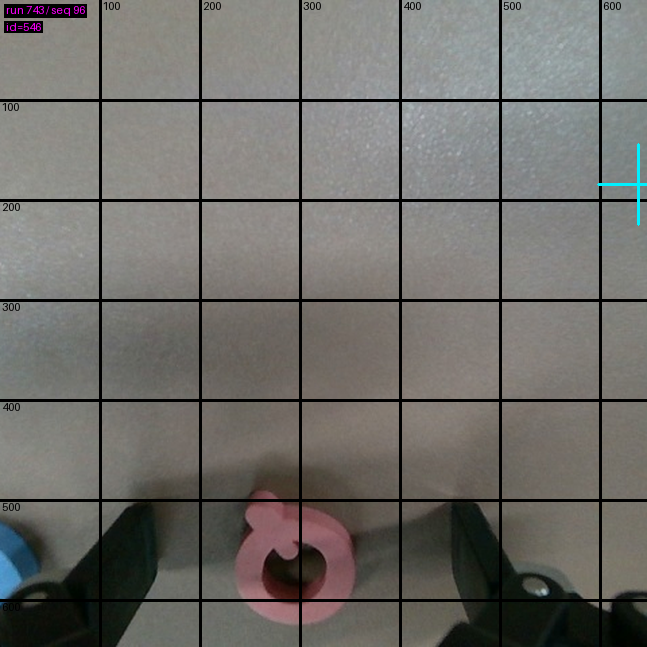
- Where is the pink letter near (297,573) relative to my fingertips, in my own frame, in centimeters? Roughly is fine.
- Estimate: 0 centimeters to the left, 1 centimeter down and 2 centimeters back.
